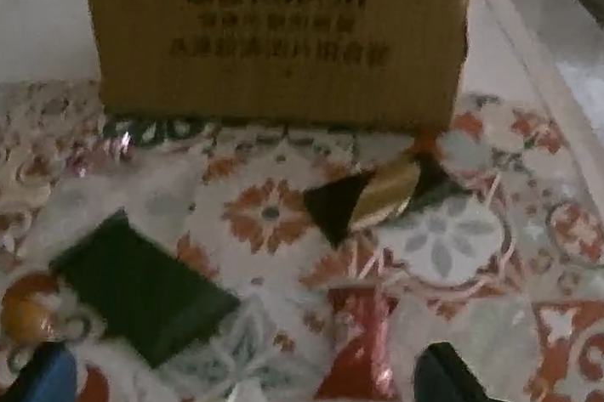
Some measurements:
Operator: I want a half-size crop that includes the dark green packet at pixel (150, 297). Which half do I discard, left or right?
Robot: right
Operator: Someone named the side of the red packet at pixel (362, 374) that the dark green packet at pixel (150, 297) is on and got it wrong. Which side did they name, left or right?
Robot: right
